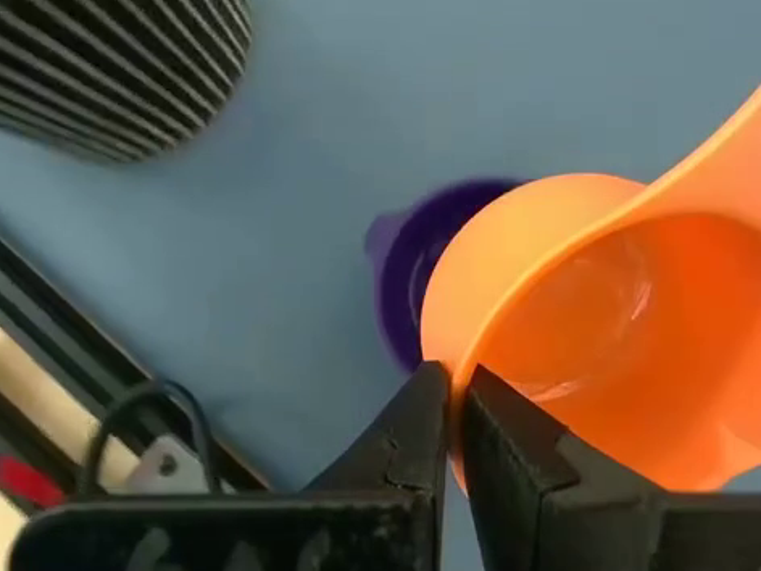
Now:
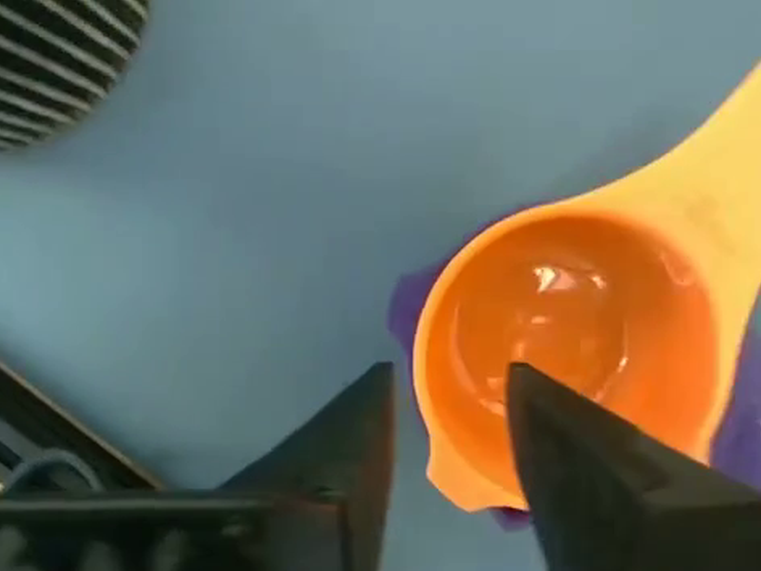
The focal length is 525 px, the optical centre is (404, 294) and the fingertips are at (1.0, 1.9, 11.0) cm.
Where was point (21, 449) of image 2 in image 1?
[113, 389]
